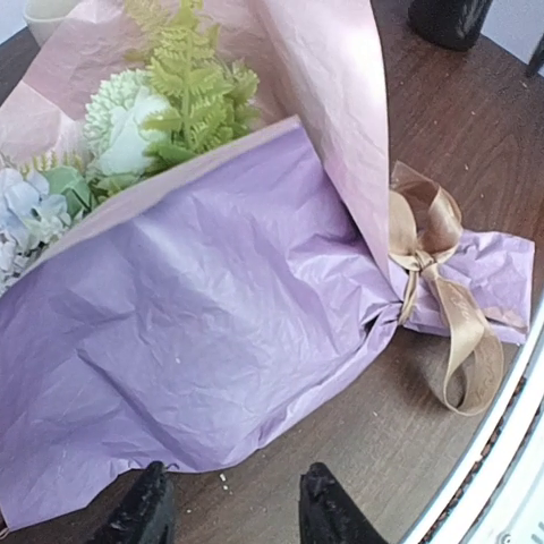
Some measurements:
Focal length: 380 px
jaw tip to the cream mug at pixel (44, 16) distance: 29.1cm
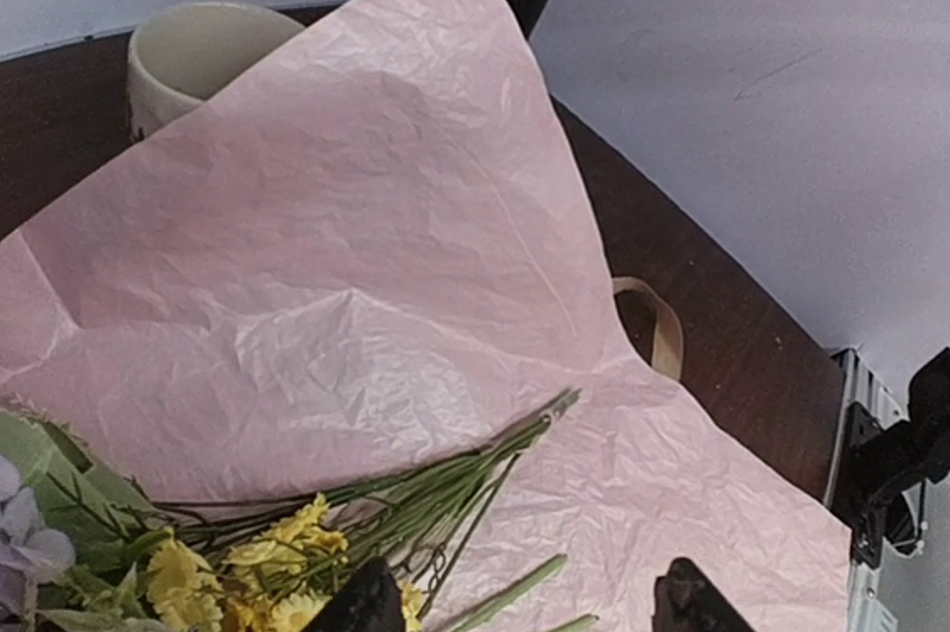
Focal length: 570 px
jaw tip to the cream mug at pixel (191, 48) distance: 26.4cm
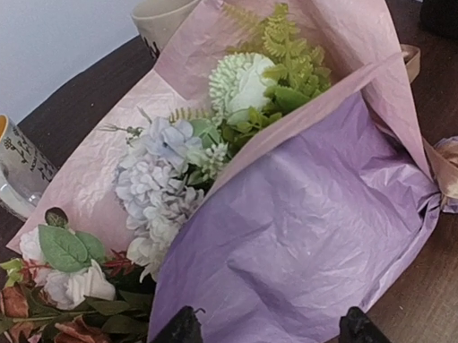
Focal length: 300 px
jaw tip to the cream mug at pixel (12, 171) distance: 31.9cm
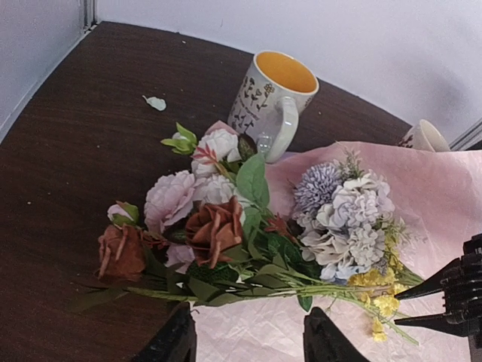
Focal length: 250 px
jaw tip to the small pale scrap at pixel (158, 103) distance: 32.3cm
